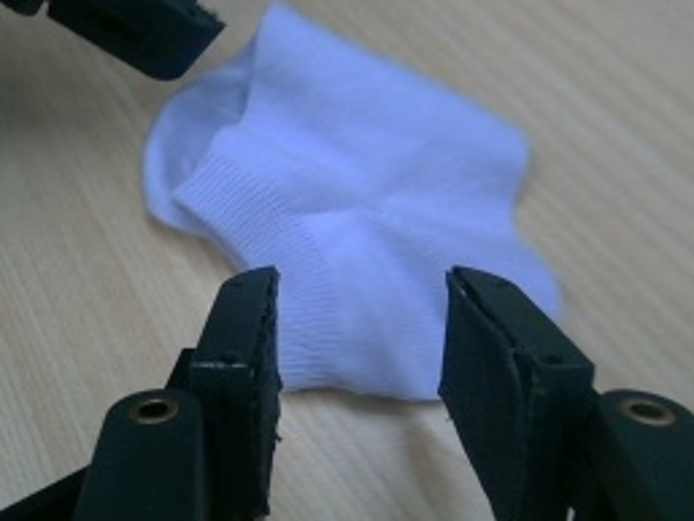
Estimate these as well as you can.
The distance between the lens and point (139,144) is 177 mm.
The segment joining point (374,260) and point (368,209) has a length of 15 mm.
In this photo, of point (563,176) and point (374,260), the more distant one is point (563,176).
Point (265,133) and point (446,247) sit about 58 mm from each other.
Taking depth into account, point (492,282) and point (563,176) are 89 mm apart.
Of point (492,282) and point (446,247), the one in front from the camera's view is point (492,282).
Seen from the camera, point (265,133) lies at a depth of 162 mm.
